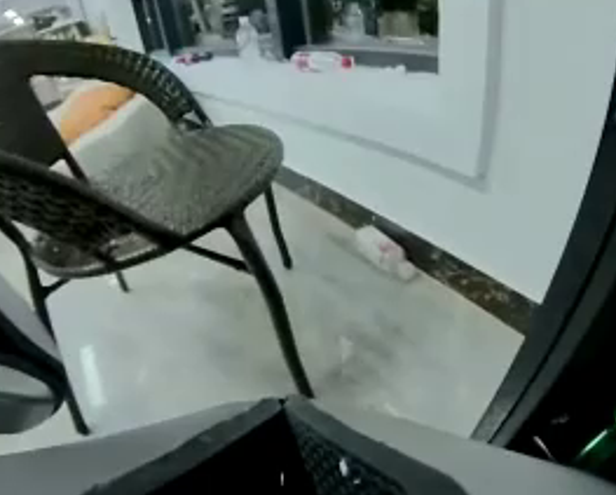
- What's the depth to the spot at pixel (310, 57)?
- 97.7 cm
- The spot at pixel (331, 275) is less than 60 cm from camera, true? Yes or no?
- No
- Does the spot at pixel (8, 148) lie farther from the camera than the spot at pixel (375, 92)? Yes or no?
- No
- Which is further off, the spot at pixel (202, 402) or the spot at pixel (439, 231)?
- The spot at pixel (439, 231)
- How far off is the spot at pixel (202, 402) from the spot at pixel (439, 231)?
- 56.6 cm
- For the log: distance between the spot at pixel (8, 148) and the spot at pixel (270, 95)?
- 72.3 cm
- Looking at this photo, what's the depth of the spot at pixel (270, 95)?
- 98.8 cm
